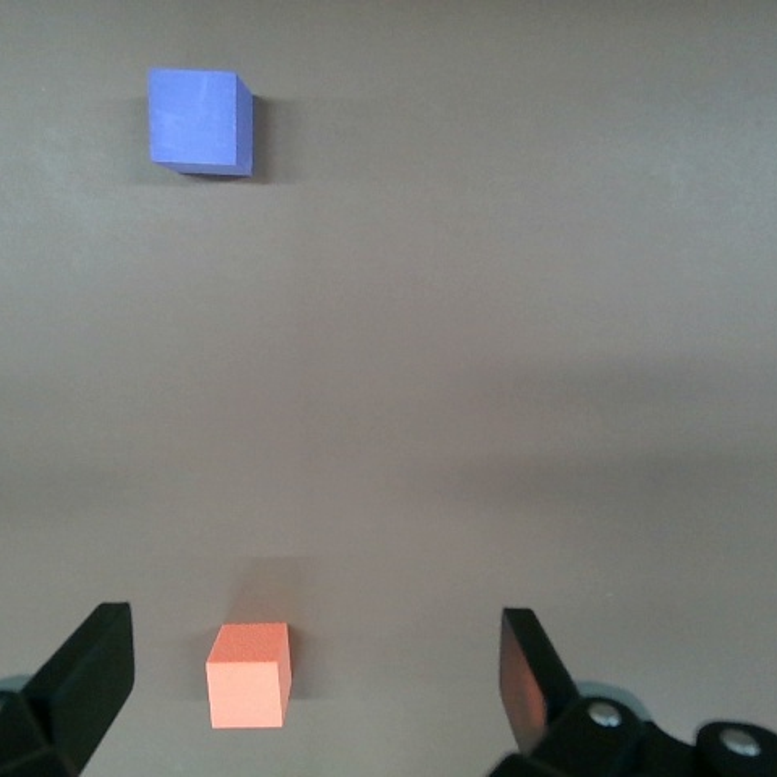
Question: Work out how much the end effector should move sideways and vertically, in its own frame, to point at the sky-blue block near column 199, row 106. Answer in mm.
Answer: Left: 96 mm and up: 220 mm.

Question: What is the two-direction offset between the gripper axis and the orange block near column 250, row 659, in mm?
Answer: Left: 81 mm and down: 205 mm.

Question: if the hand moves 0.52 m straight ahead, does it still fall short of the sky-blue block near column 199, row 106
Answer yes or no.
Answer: No.

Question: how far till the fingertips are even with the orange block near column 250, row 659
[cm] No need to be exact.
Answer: 34 cm.

